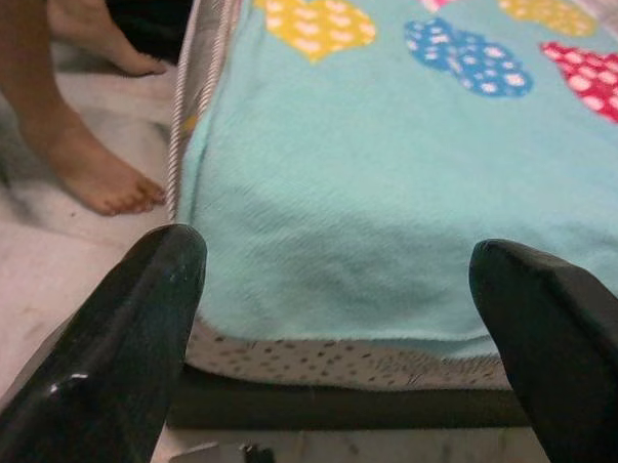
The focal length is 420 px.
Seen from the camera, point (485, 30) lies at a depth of 44.2 cm.
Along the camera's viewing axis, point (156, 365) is 7.1 cm out.
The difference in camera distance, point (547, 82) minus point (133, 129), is -44.1 cm.
